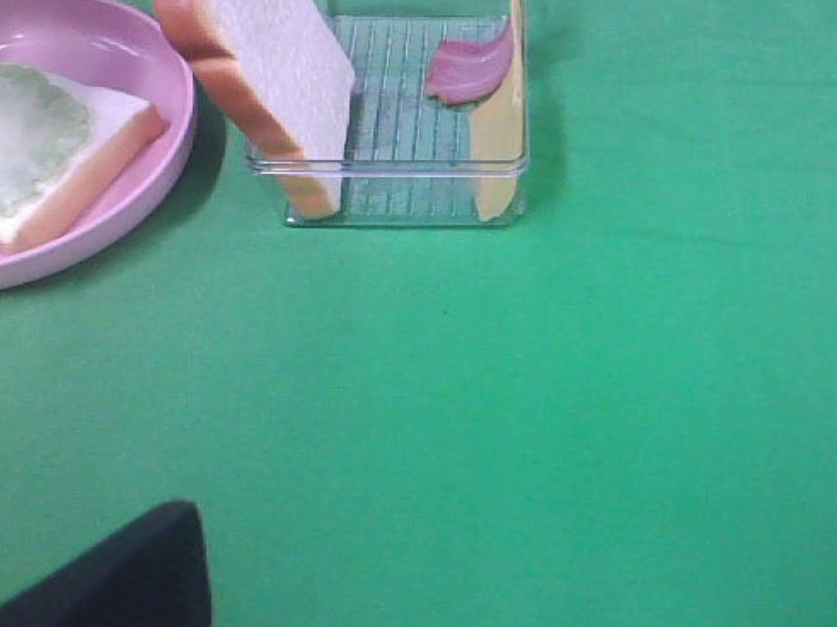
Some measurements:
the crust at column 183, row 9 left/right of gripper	left
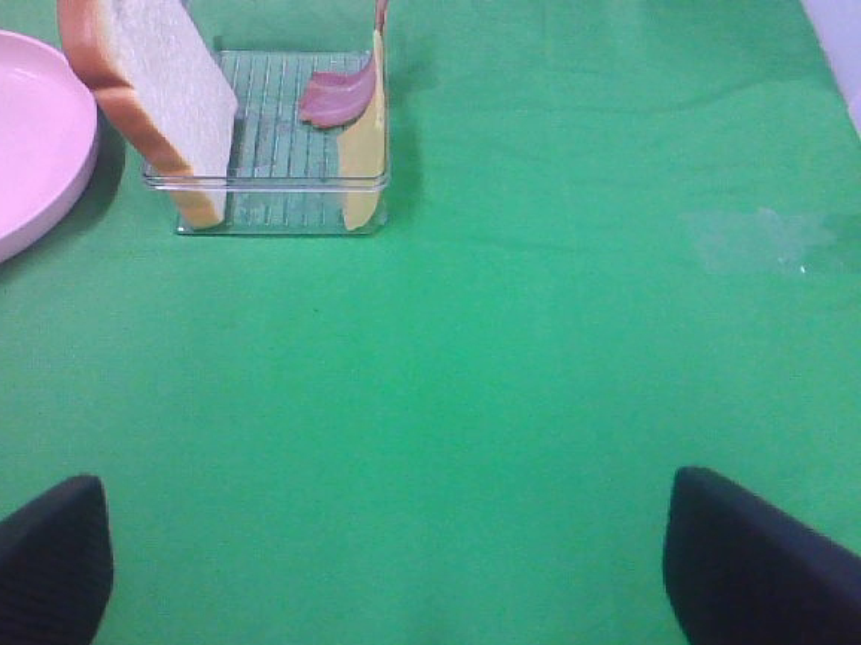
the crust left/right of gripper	left
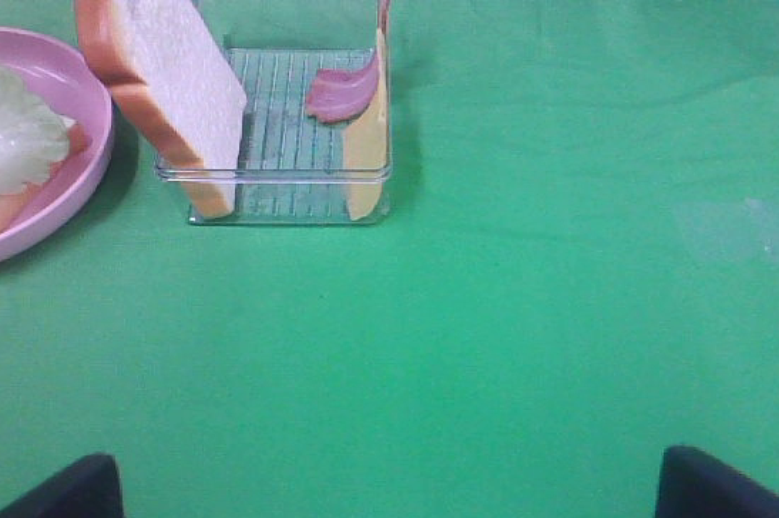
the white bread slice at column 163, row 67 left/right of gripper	left
